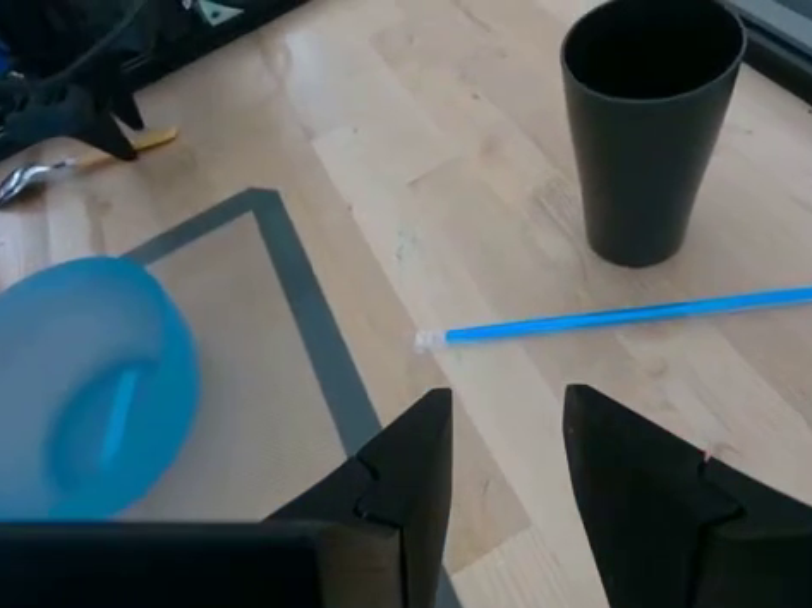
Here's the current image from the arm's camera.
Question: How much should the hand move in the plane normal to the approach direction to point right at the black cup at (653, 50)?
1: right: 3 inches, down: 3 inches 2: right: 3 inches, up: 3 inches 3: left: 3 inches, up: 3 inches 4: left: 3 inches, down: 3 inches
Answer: 2

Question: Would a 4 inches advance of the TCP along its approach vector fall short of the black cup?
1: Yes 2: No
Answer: 1

